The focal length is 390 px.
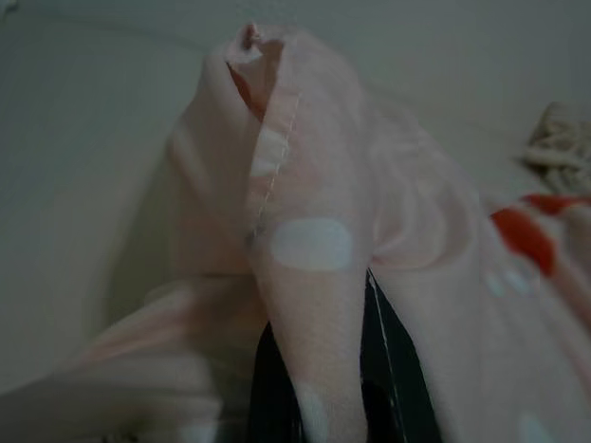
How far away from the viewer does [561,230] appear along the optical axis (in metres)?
0.176

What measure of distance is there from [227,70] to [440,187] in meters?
0.102

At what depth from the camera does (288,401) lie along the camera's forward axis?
0.060 meters

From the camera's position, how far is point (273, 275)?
0.068 m

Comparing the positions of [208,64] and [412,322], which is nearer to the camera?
[412,322]

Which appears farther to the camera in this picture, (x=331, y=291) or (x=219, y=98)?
(x=219, y=98)

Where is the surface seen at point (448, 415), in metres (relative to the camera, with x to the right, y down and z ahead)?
(0.031, 0.039, 0.077)

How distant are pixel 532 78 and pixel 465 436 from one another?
1.022 m

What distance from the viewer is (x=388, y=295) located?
0.302 ft

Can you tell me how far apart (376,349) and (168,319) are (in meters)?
0.065

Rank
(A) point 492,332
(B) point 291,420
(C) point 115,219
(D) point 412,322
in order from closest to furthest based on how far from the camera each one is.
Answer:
1. (B) point 291,420
2. (D) point 412,322
3. (A) point 492,332
4. (C) point 115,219

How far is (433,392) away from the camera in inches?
3.06

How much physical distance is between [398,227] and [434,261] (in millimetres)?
17

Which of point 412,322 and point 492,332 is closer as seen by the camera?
point 412,322

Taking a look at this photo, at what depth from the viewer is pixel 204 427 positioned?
0.251 ft

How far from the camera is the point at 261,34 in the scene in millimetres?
133

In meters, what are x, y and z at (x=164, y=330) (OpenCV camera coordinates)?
(-0.035, 0.029, 0.104)

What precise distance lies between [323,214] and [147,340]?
6.3 centimetres

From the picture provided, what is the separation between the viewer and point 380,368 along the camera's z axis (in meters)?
0.062

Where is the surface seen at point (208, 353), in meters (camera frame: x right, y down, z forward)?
(-0.021, 0.031, 0.091)

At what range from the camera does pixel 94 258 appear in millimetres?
343

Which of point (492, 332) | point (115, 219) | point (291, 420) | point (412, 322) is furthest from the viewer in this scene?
point (115, 219)

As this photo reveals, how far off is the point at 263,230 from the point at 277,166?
1.9cm
